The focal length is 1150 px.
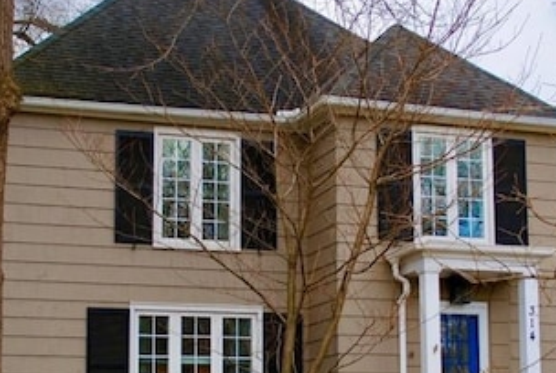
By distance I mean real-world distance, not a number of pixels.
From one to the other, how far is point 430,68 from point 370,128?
106 centimetres

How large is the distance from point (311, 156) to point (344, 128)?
0.72m

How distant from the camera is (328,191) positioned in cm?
1585

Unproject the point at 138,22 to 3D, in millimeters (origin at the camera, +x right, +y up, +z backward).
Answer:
(-2131, 2490, -17772)

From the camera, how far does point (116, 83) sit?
53.0 feet

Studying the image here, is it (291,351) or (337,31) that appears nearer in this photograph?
(291,351)

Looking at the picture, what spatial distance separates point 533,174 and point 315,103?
11.8ft

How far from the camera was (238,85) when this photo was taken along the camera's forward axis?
1604 cm

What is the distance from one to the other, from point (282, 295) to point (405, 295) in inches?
76.1

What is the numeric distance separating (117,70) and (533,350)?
6658mm

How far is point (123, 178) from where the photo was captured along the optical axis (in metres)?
15.7

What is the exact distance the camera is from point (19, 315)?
15073 millimetres

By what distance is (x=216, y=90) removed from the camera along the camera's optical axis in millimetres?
16541

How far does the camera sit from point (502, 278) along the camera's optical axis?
15501mm

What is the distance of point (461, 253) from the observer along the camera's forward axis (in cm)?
1491

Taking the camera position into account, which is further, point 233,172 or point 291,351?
point 233,172

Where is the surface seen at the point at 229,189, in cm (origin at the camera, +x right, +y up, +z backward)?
(-68, -4, -1631)

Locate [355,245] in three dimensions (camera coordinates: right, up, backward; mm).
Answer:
(912, -697, -13473)

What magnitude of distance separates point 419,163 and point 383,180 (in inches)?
99.9

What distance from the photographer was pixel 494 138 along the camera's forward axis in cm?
1623
